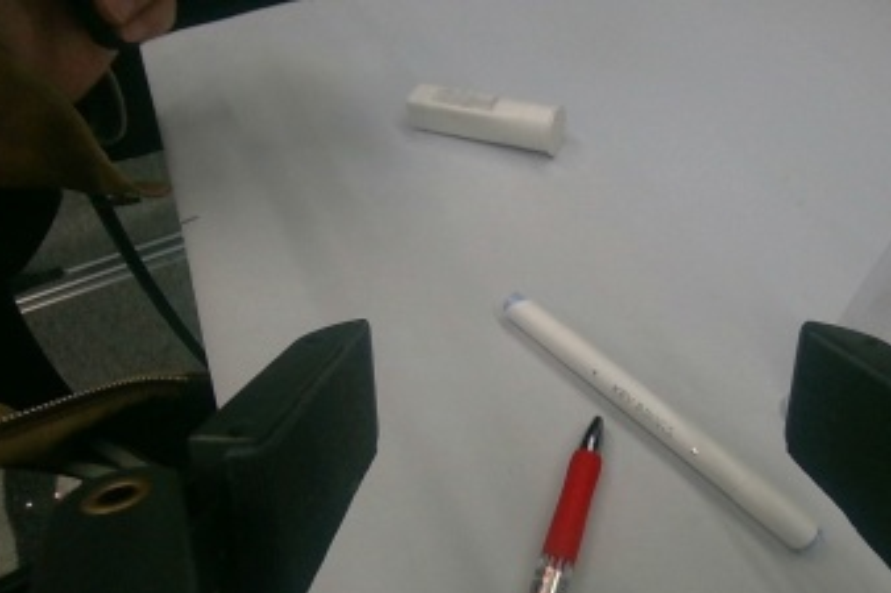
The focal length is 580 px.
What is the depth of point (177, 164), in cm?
32.2
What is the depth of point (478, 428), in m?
0.223
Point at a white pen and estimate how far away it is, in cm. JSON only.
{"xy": [749, 491], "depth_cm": 19.5}
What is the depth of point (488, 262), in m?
0.275
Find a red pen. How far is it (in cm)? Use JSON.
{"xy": [570, 517], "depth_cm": 19.2}
